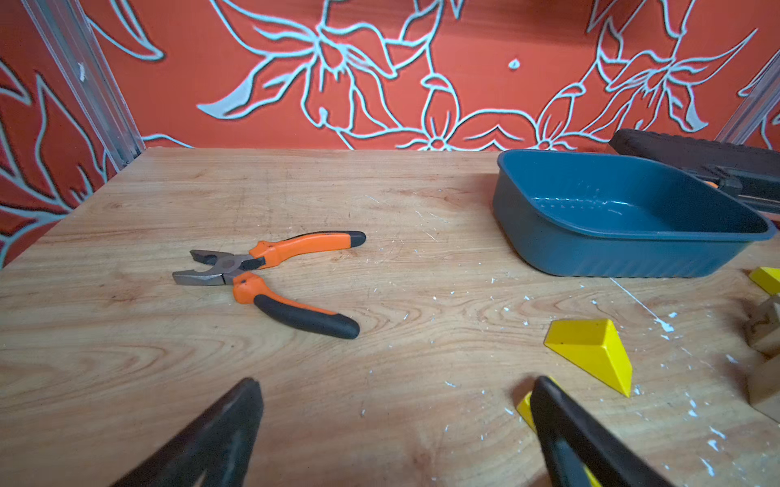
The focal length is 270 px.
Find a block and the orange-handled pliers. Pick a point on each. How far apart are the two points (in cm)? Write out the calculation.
Block: at (586, 340), depth ≈ 19.7 cm
Orange-handled pliers: at (231, 268), depth ≈ 22.8 cm
Gap in the image plane ≈ 27.8 cm
Depth gap = 22.8 - 19.7 = 3.1 cm
Total distance = √(gap in the image plane² + depth gap²) = √(27.8² + 3.1²) = 28.0 cm
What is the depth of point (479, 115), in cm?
50.3
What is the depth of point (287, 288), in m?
0.24
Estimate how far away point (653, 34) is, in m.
0.48
